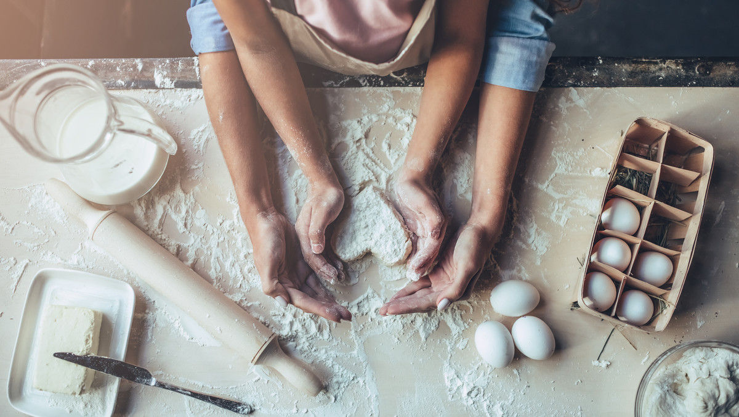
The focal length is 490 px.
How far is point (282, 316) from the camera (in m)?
0.596
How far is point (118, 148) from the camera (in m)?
0.576
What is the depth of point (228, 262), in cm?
60.8
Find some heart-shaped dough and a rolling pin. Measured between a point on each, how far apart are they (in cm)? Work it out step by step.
Heart-shaped dough: pixel (372, 229), depth ≈ 57.1 cm
Rolling pin: pixel (185, 287), depth ≈ 56.7 cm
Gap in the image plane ≈ 22.5 cm
Depth gap = 57.1 - 56.7 = 0.4 cm
Total distance = sqrt(gap in the image plane^2 + depth gap^2) = sqrt(22.5^2 + 0.4^2) = 22.5 cm
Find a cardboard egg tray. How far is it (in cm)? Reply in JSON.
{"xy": [656, 211], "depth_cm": 57.0}
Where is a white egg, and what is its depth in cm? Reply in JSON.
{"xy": [513, 298], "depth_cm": 56.9}
